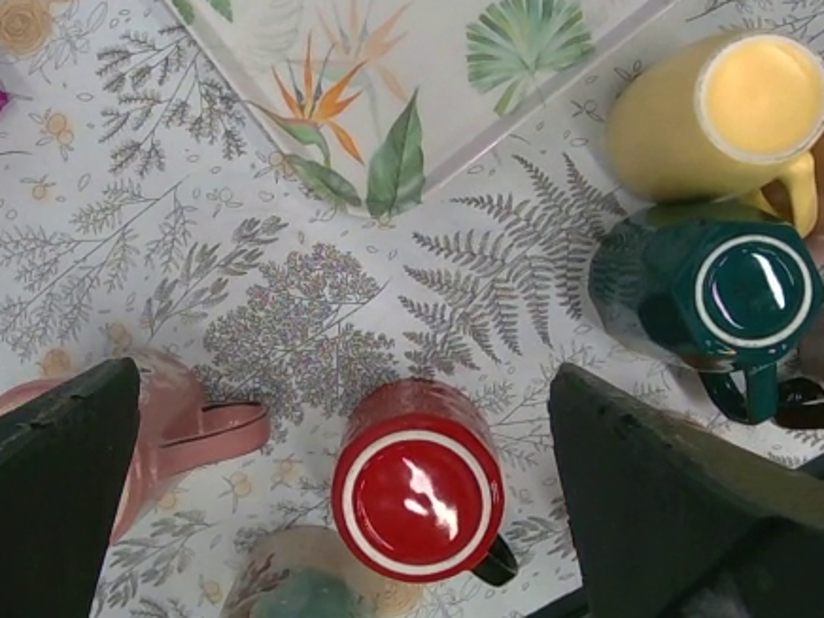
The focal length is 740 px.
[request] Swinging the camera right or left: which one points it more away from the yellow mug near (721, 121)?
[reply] left
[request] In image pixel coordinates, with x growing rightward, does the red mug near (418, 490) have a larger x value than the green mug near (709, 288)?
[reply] no
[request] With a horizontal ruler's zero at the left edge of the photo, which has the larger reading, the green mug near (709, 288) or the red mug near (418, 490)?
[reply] the green mug
